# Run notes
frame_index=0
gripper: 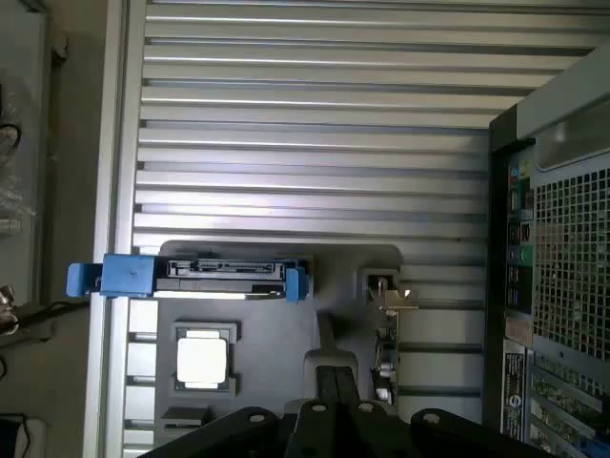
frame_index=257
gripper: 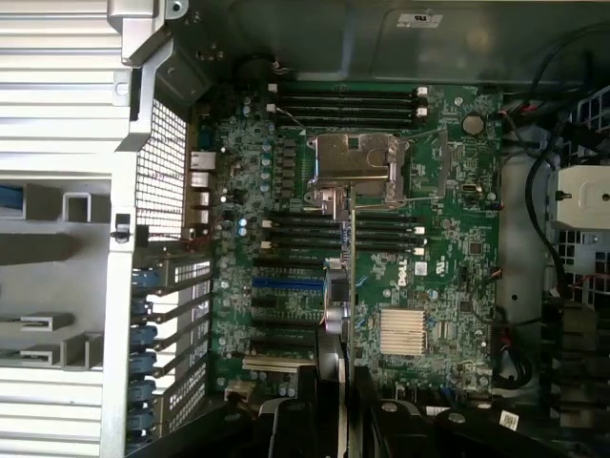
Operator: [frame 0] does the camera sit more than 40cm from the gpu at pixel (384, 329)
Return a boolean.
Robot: False
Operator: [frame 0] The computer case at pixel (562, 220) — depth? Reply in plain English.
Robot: The computer case at pixel (562, 220) appears at a camera distance of 25.5cm.
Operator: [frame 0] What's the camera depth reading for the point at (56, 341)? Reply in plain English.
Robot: The distance between the lens and the point at (56, 341) is 116.3cm.
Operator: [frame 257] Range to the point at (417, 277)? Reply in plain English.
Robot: From the lens, the point at (417, 277) is about 37.7cm away.
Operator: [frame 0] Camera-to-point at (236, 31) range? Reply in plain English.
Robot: The point at (236, 31) lies at roughly 35.6cm from the camera.
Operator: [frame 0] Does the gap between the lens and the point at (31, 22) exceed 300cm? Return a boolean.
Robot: False
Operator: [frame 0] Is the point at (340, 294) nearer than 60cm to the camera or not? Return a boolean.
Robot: True
